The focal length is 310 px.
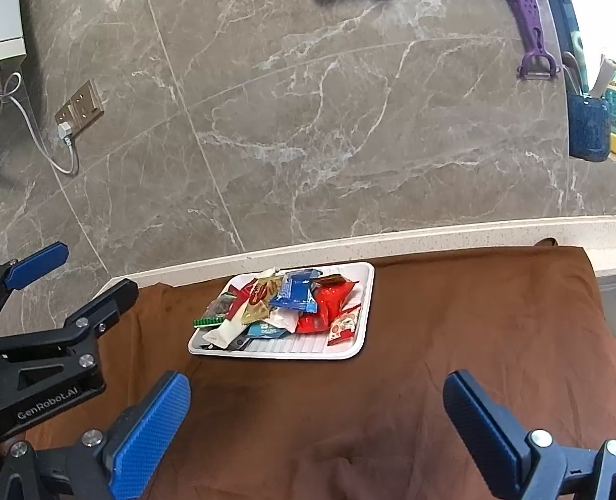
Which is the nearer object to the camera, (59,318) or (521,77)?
(521,77)

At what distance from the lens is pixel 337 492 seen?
22.5 centimetres

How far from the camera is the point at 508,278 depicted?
1.297ft

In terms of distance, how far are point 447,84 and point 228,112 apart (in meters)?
0.330

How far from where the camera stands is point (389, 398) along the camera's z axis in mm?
304

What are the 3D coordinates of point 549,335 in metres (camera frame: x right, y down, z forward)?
(0.306, 0.100, 0.291)

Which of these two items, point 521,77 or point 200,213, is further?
point 200,213

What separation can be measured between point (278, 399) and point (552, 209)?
1.710 feet

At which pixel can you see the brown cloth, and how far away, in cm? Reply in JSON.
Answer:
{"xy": [365, 439], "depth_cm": 27.0}

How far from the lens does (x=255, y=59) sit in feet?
1.293

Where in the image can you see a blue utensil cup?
[590,126]

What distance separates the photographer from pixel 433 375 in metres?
0.310

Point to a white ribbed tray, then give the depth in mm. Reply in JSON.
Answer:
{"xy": [355, 343], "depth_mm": 354}

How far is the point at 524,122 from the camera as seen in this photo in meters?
0.348

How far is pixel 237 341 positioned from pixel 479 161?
0.452m

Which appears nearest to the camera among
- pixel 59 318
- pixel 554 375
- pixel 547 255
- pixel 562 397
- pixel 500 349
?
pixel 562 397

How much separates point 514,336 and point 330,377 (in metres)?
0.242

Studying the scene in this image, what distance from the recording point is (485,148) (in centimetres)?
38.9

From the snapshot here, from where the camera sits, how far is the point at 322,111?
0.422m

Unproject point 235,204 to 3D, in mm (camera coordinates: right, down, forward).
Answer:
(-129, -83, 538)
